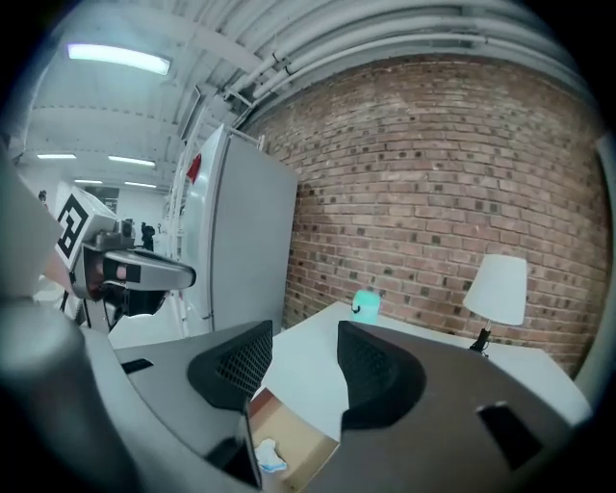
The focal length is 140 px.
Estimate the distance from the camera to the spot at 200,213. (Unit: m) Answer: 0.500 metres.
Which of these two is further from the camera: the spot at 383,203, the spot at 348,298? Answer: The spot at 348,298.
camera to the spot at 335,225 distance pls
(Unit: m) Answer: 0.812 metres.
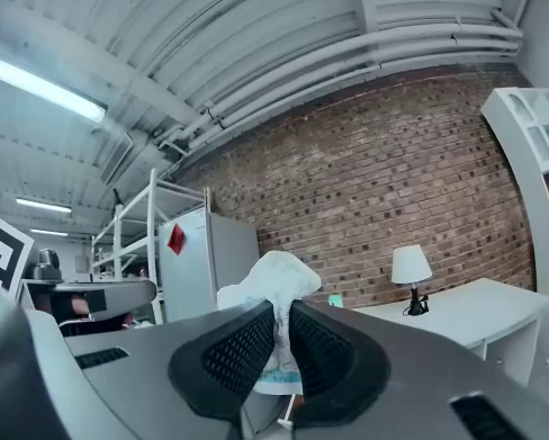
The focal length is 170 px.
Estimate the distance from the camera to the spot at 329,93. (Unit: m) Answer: 1.310 metres.
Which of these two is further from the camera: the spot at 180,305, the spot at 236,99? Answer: The spot at 236,99.
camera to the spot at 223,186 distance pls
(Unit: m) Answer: 1.681 metres.
